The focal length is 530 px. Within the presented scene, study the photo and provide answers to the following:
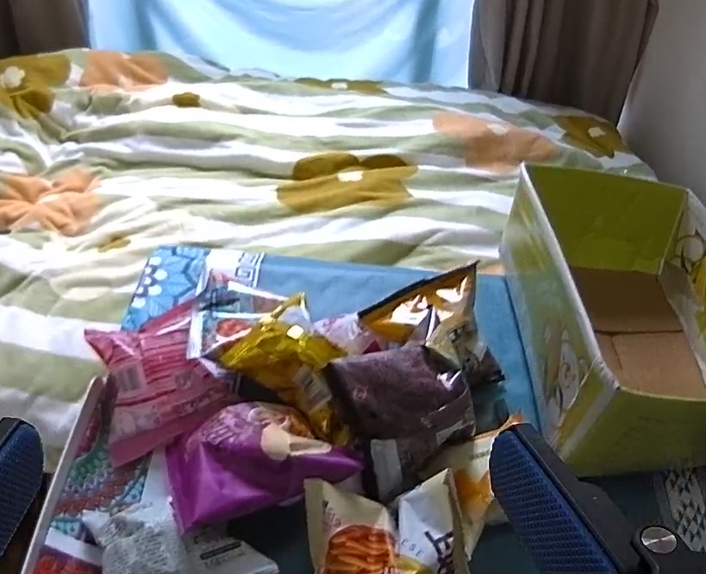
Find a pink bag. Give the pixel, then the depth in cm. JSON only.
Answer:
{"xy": [151, 384], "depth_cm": 39.9}

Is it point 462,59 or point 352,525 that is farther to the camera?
point 462,59

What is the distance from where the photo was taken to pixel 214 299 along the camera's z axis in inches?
17.27

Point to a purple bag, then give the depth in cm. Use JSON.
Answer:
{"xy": [241, 462], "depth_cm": 32.2}

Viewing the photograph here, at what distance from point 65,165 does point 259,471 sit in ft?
3.152

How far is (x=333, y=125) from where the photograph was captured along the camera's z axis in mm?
1171

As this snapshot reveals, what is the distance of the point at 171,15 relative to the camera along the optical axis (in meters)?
1.418

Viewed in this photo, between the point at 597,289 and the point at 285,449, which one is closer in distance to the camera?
the point at 285,449

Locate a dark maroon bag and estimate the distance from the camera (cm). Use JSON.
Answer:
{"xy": [399, 398], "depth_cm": 35.3}

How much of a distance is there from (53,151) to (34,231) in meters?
0.282

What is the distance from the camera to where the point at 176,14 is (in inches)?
55.88

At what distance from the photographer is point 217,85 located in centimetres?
126.2

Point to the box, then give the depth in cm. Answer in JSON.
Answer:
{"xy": [641, 331], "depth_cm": 54.6}

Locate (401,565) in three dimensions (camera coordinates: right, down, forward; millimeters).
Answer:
(35, 172, 298)

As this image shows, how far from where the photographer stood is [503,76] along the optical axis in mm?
1457

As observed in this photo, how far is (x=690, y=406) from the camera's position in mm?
333

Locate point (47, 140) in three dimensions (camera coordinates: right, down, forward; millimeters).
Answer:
(-681, -336, 1025)

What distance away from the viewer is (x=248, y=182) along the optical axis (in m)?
1.023

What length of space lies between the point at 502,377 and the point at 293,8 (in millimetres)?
1368

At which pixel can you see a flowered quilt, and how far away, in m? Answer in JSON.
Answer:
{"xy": [181, 176], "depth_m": 1.017}

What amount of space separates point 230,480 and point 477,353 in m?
0.244

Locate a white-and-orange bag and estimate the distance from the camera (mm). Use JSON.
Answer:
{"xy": [386, 556], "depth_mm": 302}
